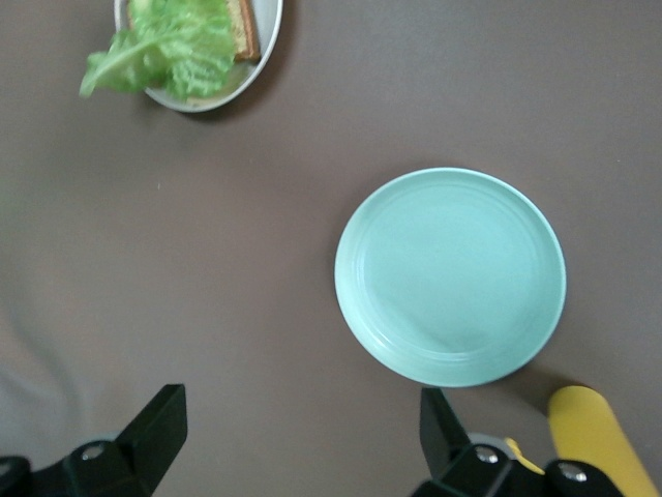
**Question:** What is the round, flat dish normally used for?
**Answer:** Serving food

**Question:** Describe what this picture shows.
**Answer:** A robot gripper's black fingers reach over a grey-brown surface with an empty mint-green plate, a yellow object, and a white dish holding lettuce and bread.

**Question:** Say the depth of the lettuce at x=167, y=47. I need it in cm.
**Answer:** 38.8 centimeters

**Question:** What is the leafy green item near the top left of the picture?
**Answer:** Lettuce

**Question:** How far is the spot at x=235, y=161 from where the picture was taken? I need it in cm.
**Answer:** 43.5 centimeters

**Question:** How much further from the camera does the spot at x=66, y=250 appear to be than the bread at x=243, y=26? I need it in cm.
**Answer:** 16.6 centimeters

